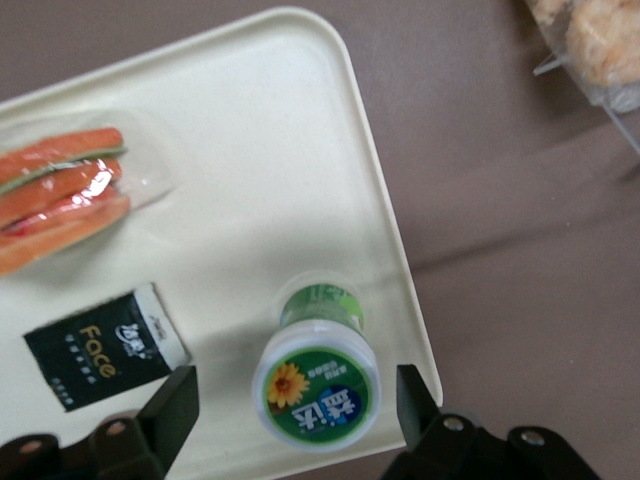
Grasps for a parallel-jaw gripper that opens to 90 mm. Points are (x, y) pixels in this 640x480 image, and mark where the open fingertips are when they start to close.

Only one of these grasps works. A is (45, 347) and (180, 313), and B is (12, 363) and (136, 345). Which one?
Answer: A

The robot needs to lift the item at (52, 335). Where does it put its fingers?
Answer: [[88, 284], [143, 392]]

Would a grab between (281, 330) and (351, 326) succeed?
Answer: No

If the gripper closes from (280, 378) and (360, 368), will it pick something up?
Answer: No

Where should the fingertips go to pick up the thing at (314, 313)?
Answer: [[241, 357], [396, 365]]

